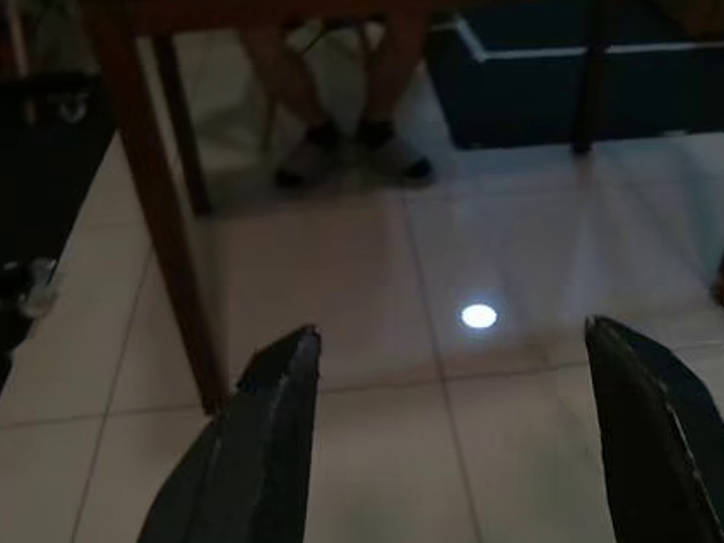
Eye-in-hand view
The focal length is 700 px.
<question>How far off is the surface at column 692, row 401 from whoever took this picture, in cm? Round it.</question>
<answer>8 centimetres, roughly.</answer>
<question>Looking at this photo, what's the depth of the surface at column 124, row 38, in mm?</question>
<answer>Approximately 757 millimetres.</answer>
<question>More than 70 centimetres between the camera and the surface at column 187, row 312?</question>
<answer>yes</answer>
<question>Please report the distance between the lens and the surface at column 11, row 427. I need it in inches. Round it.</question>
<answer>Maybe 44 inches.</answer>
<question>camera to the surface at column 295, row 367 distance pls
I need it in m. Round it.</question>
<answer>The camera is 0.10 metres from the surface at column 295, row 367.</answer>
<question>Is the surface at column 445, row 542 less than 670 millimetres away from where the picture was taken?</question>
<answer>no</answer>
